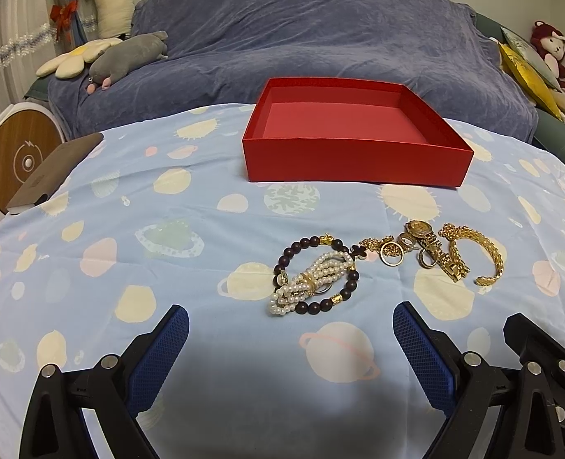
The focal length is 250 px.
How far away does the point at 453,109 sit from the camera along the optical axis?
0.71 m

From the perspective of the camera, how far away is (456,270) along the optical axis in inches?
6.85

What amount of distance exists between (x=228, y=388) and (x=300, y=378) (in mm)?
43

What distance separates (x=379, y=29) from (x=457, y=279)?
4.118 ft

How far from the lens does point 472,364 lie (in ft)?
0.18

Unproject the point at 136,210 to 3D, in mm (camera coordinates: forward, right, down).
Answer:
(237, -154, -21)

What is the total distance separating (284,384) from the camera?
128mm

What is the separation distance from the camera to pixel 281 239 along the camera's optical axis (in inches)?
8.05

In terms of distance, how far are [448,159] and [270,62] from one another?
2.435 ft

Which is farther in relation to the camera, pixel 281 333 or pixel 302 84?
pixel 302 84

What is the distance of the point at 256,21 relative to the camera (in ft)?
2.94

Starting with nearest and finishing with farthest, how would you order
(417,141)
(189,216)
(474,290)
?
1. (474,290)
2. (189,216)
3. (417,141)

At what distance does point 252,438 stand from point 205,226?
169 millimetres

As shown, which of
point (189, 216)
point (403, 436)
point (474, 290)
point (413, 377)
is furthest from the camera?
point (189, 216)

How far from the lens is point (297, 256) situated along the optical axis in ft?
0.64

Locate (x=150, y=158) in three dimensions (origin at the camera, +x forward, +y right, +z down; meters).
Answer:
(0.304, -0.179, -0.096)

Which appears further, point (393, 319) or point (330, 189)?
point (330, 189)

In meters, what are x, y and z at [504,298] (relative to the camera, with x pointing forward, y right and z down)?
(0.149, 0.188, 0.057)

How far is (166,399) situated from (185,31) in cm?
154.3

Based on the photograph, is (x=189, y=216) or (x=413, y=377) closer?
(x=413, y=377)

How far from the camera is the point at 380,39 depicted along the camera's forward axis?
88.2 cm

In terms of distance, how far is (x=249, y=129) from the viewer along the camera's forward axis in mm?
251

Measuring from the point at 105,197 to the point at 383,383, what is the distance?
1.102ft
